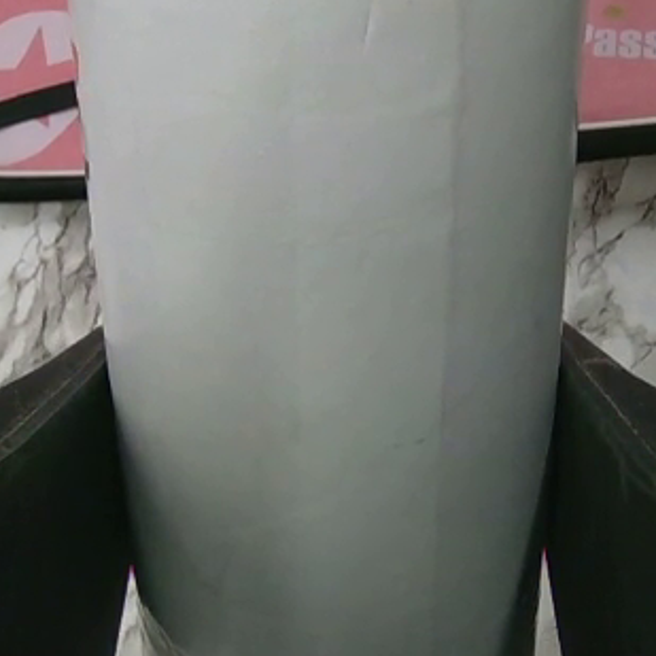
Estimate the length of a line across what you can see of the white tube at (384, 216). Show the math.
Actual size ≈ 5.6 cm
Endpoints: (92, 216), (567, 216)
Size in pixels = 567 - 92 = 475 px
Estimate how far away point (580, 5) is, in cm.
9.3
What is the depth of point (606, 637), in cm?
9.5
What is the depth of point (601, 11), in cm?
36.9
